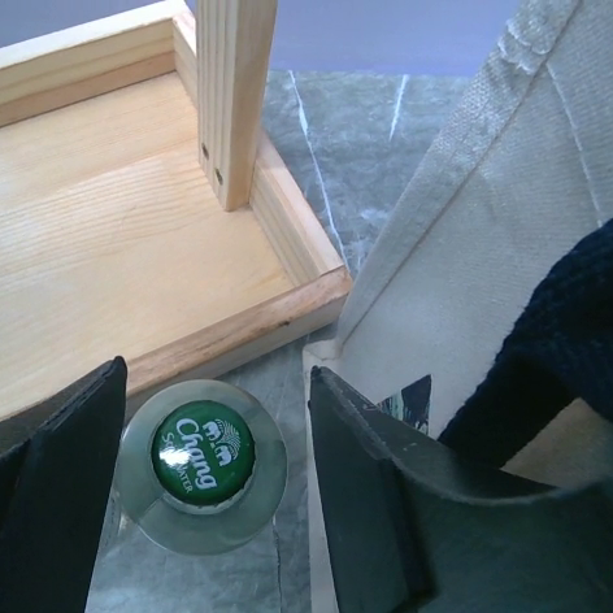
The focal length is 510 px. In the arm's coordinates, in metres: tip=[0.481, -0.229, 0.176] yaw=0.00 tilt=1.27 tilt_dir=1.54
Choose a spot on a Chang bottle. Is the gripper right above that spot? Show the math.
Chang bottle: at (201, 450)
Going straight down, the gripper lands at: (199, 447)
Offset right in the picture: about -0.004 m
Offset up in the picture: about -0.023 m
Picture right, in the arm's axes = (cos(yaw), sin(yaw)) = (cos(0.00), sin(0.00)) = (1.000, 0.000)
Picture up, in the arm's axes = (-sin(yaw), cos(yaw)) = (0.000, 1.000)
Move = offset right * picture right + offset up * picture up = -0.004 * (1.000, 0.000) + (-0.023) * (0.000, 1.000) = (-0.004, -0.023) m
New position = tip + move = (0.481, -0.229) + (-0.004, -0.023) = (0.477, -0.252) m
Length of the move = sqrt((-0.004)^2 + (-0.023)^2) = 0.023 m
Lined up (within 0.02 m)? 0.023 >= 0.02, so no
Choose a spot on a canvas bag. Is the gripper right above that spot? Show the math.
Canvas bag: at (500, 168)
Going straight down, the gripper lands at: (199, 447)
Offset right in the picture: about 0.059 m
Offset up in the picture: about 0.034 m
Picture right, in the arm's axes = (cos(yaw), sin(yaw)) = (cos(0.00), sin(0.00)) = (1.000, 0.000)
Picture up, in the arm's axes = (-sin(yaw), cos(yaw)) = (0.000, 1.000)
Move = offset right * picture right + offset up * picture up = 0.059 * (1.000, 0.000) + 0.034 * (0.000, 1.000) = (0.059, 0.034) m
New position = tip + move = (0.481, -0.229) + (0.059, 0.034) = (0.540, -0.195) m
Length of the move = sqrt(0.059^2 + 0.034^2) = 0.068 m
Lined up (within 0.02 m)? 0.068 >= 0.02, so no
